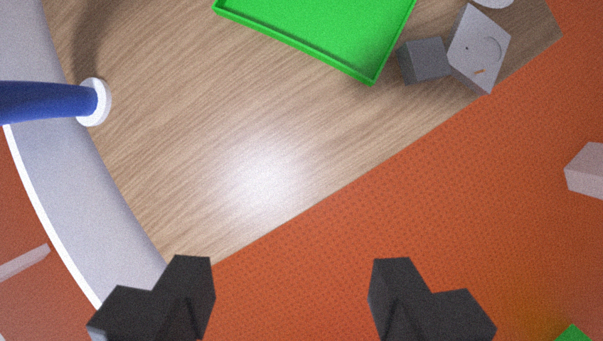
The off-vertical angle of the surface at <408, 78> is 0°.
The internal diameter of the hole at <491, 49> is 4.5 cm.
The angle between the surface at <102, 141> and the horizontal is 0°.
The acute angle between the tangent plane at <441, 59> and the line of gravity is 90°.
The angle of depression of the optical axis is 82°.
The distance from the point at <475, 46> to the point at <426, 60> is 11.2 cm.
